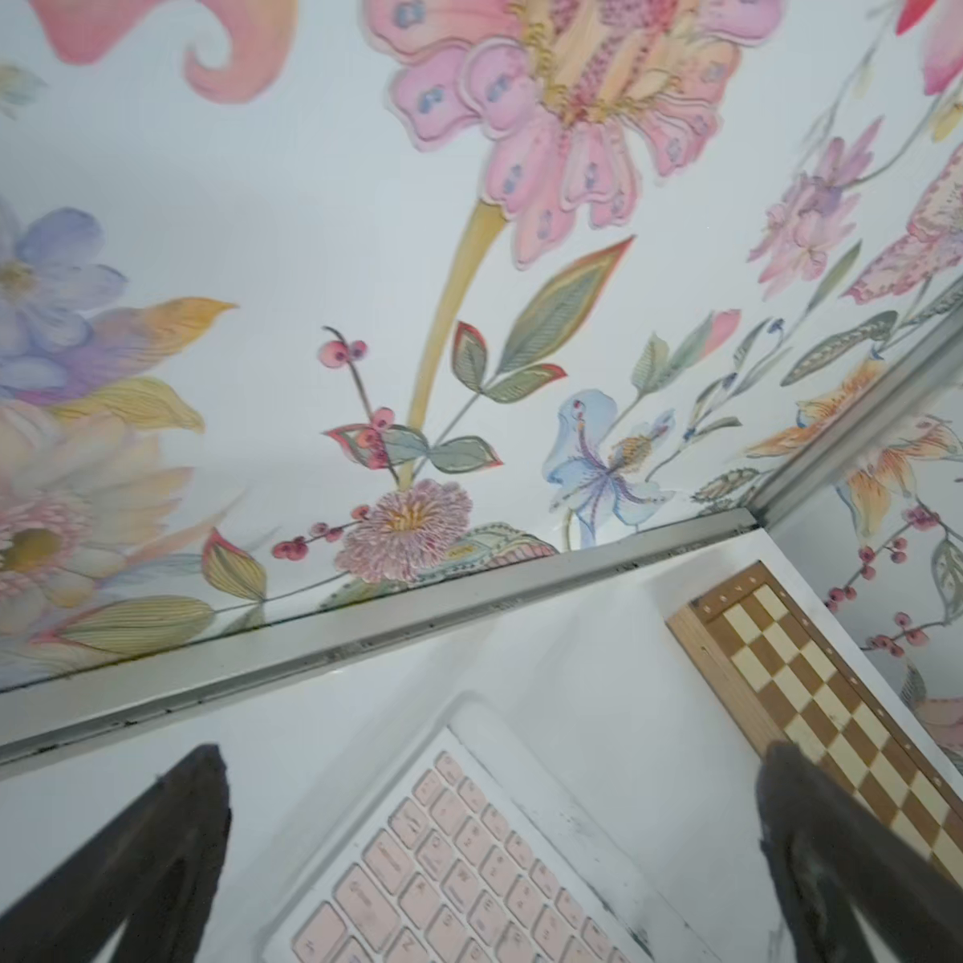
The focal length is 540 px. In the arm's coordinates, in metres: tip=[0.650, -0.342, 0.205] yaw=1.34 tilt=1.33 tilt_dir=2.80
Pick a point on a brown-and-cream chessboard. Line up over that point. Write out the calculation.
Brown-and-cream chessboard: pixel (818, 691)
Going straight down, the gripper lands at: (295, 955)
Error right in the image ≈ 0.334 m
Error up in the image ≈ 0.157 m
Image right, in the arm's axes = (cos(yaw), sin(yaw)) = (cos(1.34), sin(1.34)) = (0.229, 0.973)
Image up, in the arm's axes = (-sin(yaw), cos(yaw)) = (-0.973, 0.229)
Move = error right · image right + error up · image up = 0.334 · (0.229, 0.973) + 0.157 · (-0.973, 0.229) = (-0.076, 0.361) m
New position = tip + move = (0.650, -0.342) + (-0.076, 0.361) = (0.574, 0.019) m
Distance to move = √((-0.076)² + 0.361²) = 0.369 m
Lined up already (within 0.02 m)? 0.369 ≥ 0.02, so no
